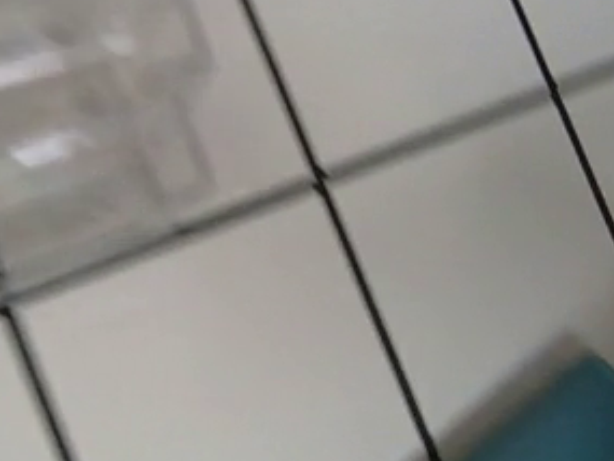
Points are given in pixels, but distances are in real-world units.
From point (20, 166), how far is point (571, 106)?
191 mm

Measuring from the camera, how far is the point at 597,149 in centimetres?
31.2

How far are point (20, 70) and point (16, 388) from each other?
0.084 metres

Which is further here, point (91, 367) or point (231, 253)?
point (231, 253)

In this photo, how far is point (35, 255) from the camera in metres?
0.211

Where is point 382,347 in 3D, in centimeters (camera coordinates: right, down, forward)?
(2.1, 3.4, 25.6)

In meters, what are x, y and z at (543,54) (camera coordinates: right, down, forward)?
(0.079, -0.060, 0.308)

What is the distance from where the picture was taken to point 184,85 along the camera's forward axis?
241mm

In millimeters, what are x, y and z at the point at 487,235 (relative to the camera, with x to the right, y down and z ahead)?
(56, 2, 282)

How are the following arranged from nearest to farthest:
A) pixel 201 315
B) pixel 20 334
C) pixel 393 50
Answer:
pixel 20 334
pixel 201 315
pixel 393 50

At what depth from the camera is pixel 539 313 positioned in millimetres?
286

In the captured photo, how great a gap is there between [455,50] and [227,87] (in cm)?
8.4

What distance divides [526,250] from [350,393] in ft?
0.265

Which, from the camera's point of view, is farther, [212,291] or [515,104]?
[515,104]

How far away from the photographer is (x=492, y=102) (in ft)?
0.963

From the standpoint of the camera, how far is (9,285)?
0.678ft

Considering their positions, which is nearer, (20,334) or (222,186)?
(20,334)

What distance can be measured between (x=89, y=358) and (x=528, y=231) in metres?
0.151

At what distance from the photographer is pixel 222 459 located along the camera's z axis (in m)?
0.226

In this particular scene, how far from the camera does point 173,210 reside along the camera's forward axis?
232 mm

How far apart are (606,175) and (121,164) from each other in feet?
0.567

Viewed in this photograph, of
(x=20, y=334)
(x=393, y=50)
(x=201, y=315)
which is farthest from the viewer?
(x=393, y=50)

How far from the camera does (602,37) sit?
323mm
